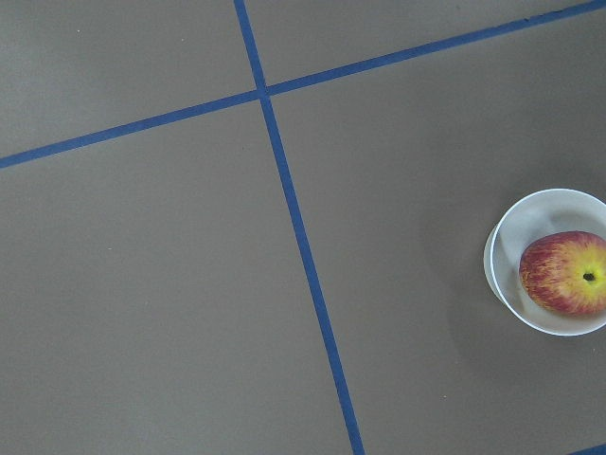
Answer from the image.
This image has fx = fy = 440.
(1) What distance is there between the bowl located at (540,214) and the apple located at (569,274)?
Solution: 3 inches.
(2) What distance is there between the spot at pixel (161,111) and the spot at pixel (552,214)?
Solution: 15 inches.
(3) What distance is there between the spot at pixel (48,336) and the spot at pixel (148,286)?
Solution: 4 inches.
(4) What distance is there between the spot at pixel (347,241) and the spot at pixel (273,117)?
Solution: 5 inches.
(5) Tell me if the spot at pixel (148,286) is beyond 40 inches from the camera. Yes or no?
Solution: No.
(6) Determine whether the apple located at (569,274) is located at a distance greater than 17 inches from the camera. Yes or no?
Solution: No.
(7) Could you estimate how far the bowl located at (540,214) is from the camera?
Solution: 16 inches.
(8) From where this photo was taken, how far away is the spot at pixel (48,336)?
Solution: 16 inches.
